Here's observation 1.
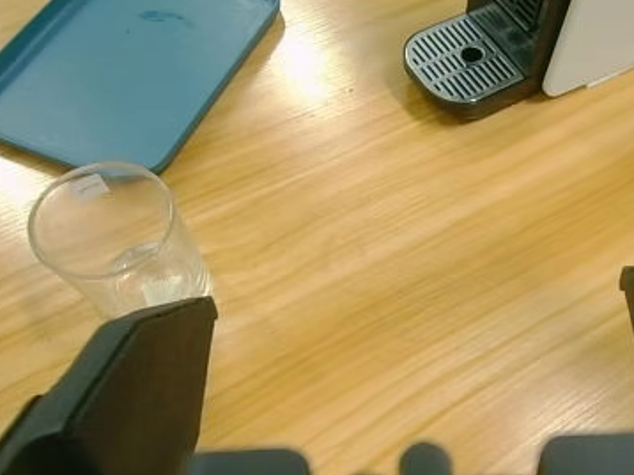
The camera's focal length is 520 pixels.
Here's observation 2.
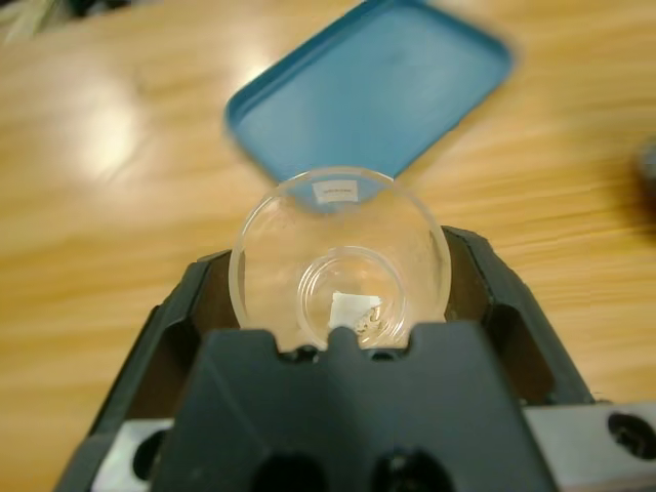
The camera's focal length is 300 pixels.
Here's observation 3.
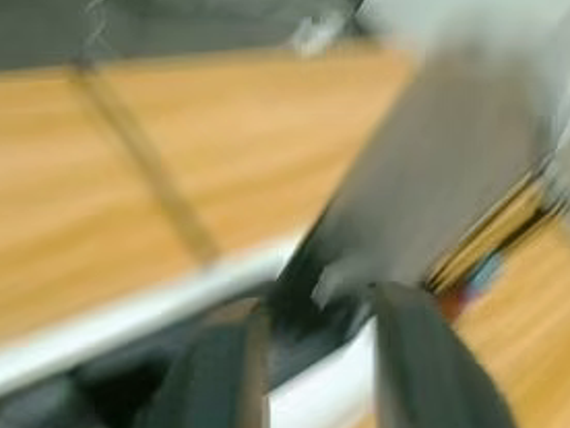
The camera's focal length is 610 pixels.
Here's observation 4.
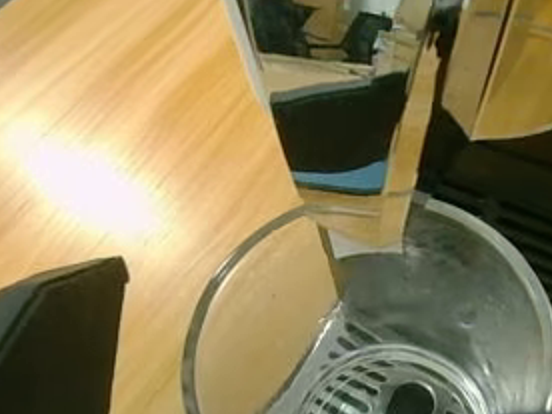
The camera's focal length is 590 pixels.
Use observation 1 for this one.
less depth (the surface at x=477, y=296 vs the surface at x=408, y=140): surface at x=477, y=296
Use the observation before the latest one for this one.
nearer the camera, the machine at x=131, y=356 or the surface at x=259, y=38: machine at x=131, y=356
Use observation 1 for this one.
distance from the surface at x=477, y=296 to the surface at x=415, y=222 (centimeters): 7.3
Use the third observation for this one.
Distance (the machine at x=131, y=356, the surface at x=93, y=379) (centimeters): 1.6
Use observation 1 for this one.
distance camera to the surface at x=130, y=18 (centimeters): 51.5
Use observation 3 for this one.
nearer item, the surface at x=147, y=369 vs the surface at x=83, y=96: surface at x=147, y=369
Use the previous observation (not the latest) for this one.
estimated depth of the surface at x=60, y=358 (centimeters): 21.3
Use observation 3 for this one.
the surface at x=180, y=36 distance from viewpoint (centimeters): 206.8
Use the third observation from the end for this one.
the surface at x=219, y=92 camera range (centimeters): 30.2
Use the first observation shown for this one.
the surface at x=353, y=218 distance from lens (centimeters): 39.4
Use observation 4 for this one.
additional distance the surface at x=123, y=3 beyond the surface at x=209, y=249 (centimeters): 13.2
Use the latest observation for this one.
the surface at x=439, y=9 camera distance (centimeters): 6.1
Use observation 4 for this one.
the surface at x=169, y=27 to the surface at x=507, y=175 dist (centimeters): 30.8
